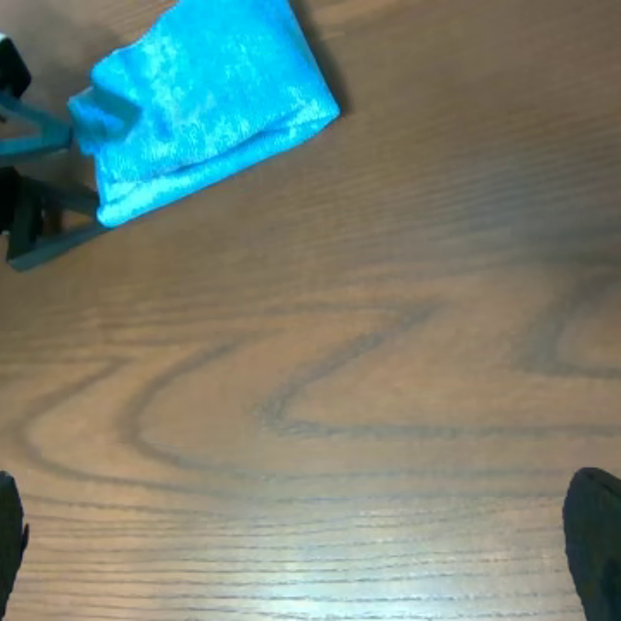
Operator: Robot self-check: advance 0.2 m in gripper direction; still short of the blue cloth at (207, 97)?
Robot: yep
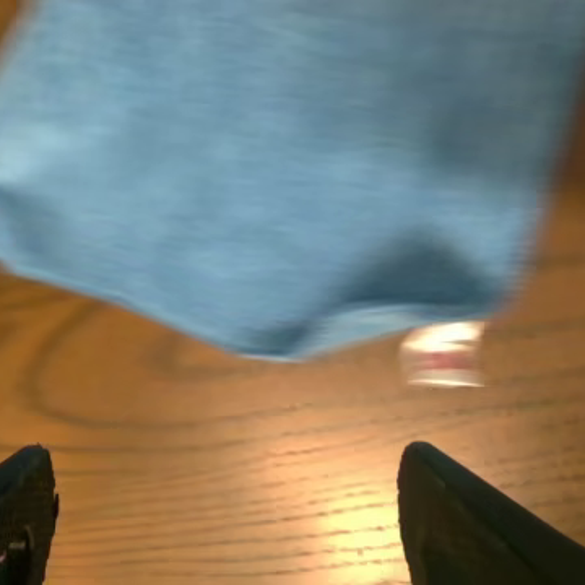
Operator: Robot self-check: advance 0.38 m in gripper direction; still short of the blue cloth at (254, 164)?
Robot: nope
